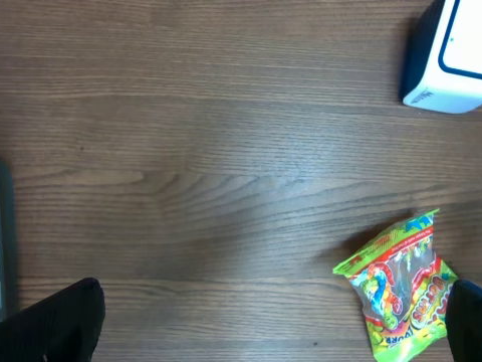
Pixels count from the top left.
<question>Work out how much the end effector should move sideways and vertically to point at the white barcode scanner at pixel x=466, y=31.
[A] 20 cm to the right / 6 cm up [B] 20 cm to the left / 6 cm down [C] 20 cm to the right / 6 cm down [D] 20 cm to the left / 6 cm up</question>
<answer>A</answer>
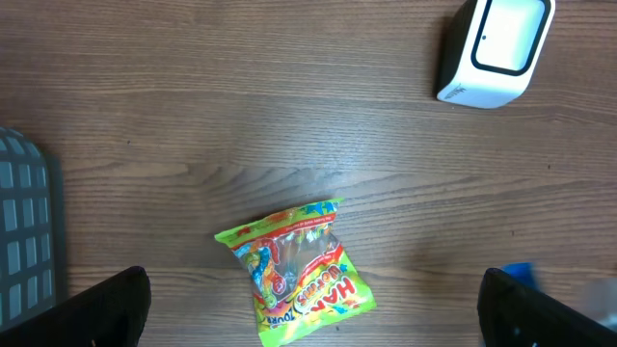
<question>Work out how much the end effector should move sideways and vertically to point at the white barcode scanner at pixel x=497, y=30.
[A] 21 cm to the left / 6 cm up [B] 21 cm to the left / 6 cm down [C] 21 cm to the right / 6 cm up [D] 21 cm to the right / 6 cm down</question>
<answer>C</answer>
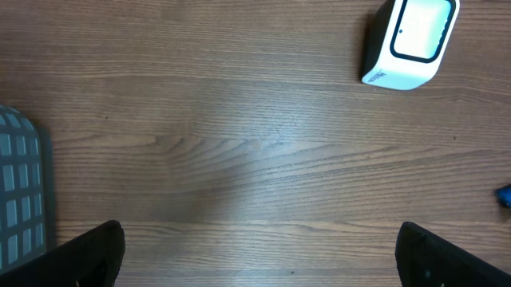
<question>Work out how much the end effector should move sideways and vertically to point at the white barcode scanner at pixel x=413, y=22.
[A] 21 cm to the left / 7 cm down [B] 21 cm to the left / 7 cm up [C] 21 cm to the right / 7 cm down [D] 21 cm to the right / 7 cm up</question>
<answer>D</answer>
